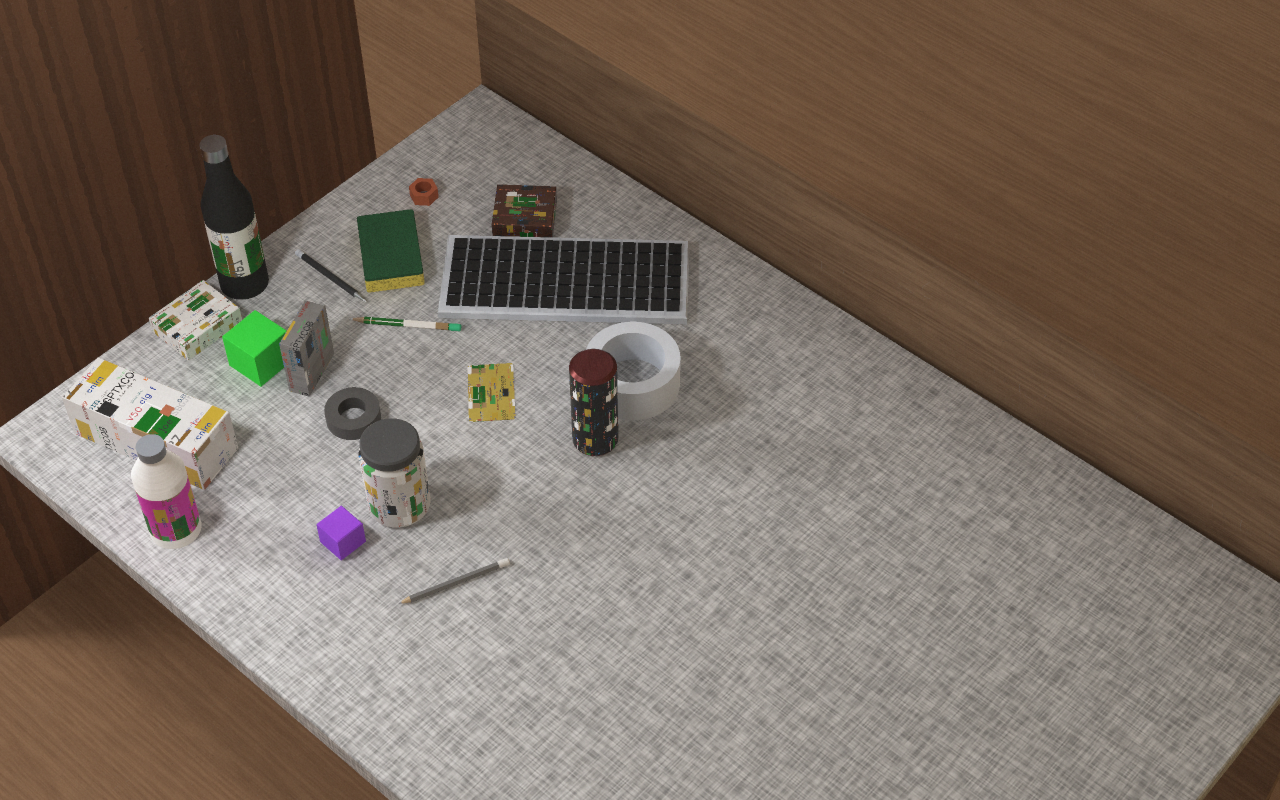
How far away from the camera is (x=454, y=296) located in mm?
2427

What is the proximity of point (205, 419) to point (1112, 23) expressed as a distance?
2218mm

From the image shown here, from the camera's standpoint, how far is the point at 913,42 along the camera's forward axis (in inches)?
148.69

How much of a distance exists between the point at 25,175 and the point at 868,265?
1.058 metres

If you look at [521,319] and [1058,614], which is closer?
[1058,614]

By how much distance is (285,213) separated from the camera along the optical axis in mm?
2954

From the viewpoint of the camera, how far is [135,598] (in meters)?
2.983

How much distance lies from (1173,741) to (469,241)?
40.62 inches

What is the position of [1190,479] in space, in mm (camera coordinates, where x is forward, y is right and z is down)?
(2194, 603, 87)

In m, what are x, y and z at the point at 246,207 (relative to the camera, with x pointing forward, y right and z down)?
(2.350, -0.461, -0.226)

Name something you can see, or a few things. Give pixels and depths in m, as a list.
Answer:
- sponge (390, 250): 2.463 m
- box (147, 409): 2.251 m

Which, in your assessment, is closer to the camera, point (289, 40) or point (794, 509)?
point (794, 509)

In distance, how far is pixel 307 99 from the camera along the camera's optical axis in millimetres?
2855

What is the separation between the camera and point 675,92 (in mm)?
3690

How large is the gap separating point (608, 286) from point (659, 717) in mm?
597

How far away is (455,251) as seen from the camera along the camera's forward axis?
2.474 m

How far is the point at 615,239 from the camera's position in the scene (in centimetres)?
249.1

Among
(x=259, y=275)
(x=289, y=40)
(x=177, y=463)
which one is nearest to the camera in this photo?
(x=177, y=463)
